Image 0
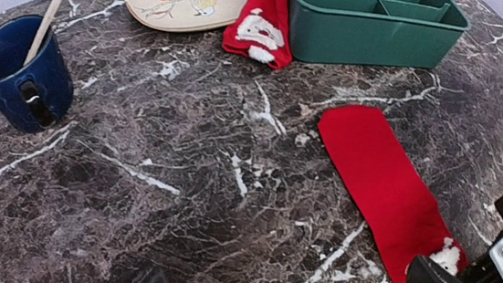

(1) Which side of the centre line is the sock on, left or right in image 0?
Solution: Right
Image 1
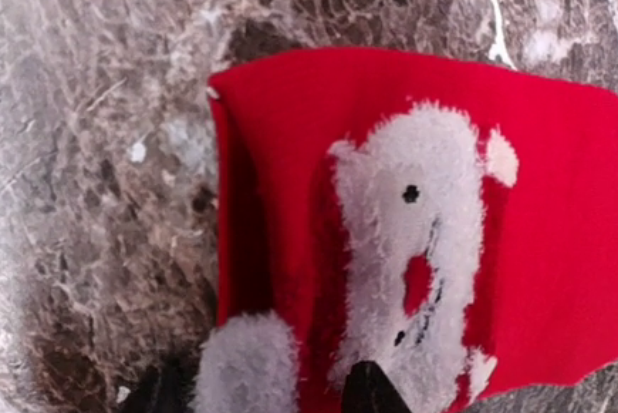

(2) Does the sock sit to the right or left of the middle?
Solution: Right
